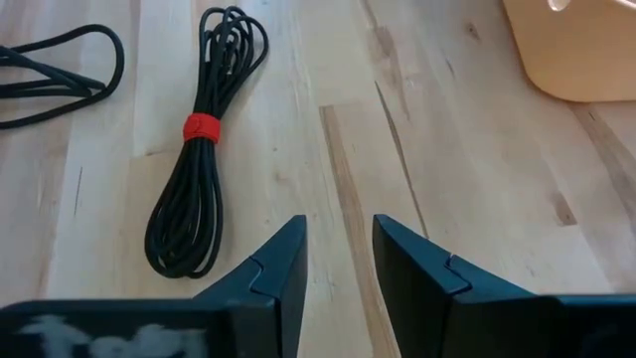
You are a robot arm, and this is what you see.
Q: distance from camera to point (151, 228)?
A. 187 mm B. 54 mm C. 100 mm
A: A
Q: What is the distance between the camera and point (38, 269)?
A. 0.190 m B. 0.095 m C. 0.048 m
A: A
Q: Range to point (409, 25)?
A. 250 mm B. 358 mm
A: A
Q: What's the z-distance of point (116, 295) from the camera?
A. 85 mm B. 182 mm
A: B
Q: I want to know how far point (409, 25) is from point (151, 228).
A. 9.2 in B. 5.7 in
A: A
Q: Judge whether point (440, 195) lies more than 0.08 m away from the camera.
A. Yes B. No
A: A
